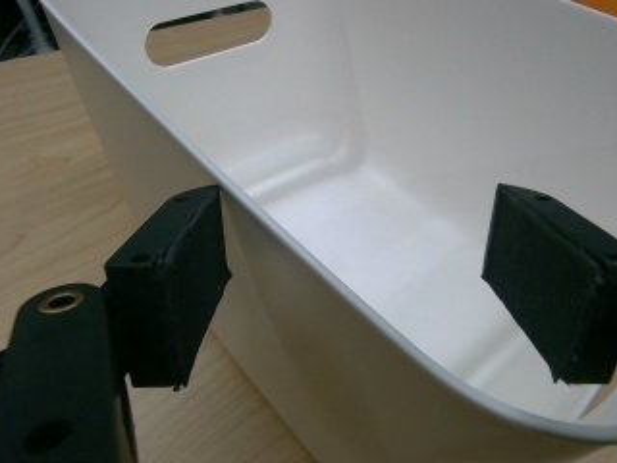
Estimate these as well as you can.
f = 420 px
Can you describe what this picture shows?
Two black gripper fingers are positioned on either side of the rim of a white plastic bin standing on a light wood-patterned surface.
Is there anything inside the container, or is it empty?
The part of the container that can be seen is empty.
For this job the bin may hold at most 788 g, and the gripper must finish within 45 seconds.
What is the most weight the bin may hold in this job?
The bin may hold at most 788 g.
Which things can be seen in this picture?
White bin, black gripper fingers, wooden surface
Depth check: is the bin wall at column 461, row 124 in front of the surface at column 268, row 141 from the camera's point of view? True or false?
true
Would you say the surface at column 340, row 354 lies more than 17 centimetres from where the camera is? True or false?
false
